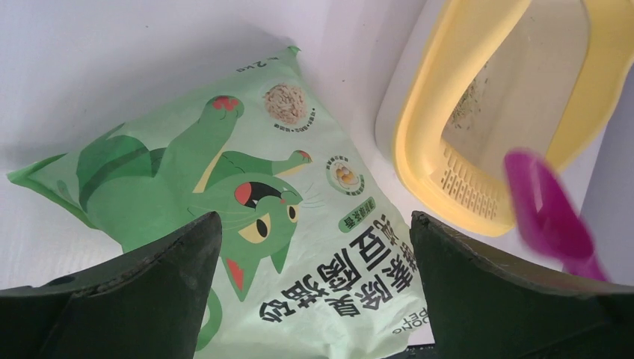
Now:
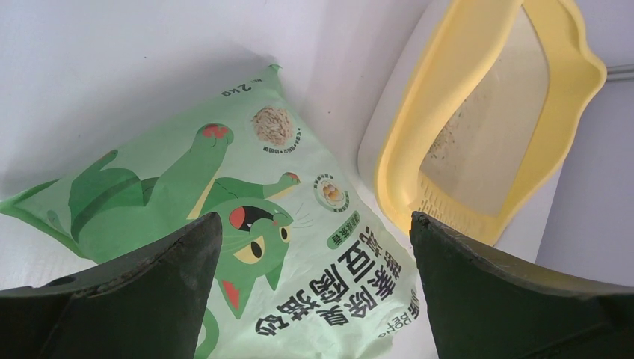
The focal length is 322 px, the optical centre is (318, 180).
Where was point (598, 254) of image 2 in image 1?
out of view
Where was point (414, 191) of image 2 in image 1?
[436, 161]
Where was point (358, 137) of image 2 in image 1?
[375, 107]
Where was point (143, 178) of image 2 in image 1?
[152, 148]
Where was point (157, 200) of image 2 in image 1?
[163, 167]
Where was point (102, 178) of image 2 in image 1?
[108, 146]
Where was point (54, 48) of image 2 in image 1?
[57, 18]
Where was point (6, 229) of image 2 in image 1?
[23, 202]
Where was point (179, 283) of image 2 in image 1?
on the gripper
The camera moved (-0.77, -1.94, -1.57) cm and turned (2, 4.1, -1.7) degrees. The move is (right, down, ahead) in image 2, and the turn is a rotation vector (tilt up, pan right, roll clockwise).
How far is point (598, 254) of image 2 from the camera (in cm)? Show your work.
Match in image 1: out of view, so can't triangulate
Estimated depth ≈ 72.5 cm
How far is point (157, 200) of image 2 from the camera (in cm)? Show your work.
Match in image 1: (163, 167)
Lens distortion: small
With the camera's turn undone = (163, 167) rotated by (-2, -4.1, 1.7) degrees = (134, 173)
Disparity in y = 173 − 200 = -27 px
Pixels from centre = 173 − 180 = -7 px
Depth = (focal length × move down − pixels from centre × move ahead) ÷ disparity = (322 × (-1.94) − (-7) × (-1.57)) ÷ (-27) = (-624.68 − 10.99) ÷ (-27) = -635.67 ÷ (-27) = 23.5 cm
